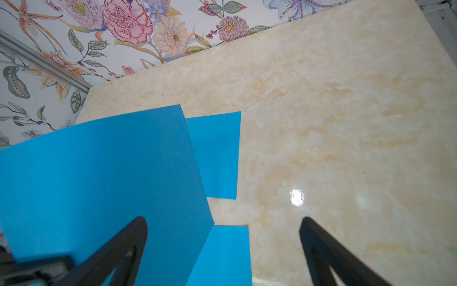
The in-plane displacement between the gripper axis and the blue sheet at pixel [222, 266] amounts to 0.00 m left and 0.23 m down.
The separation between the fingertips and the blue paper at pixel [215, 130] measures 0.32 m.
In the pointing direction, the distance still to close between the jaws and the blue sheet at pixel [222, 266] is 0.10 m.
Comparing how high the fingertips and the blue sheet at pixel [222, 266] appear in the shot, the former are higher.
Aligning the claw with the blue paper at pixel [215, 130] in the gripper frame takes 0.03 m left and 0.08 m down.
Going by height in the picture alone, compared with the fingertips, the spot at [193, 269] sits lower.
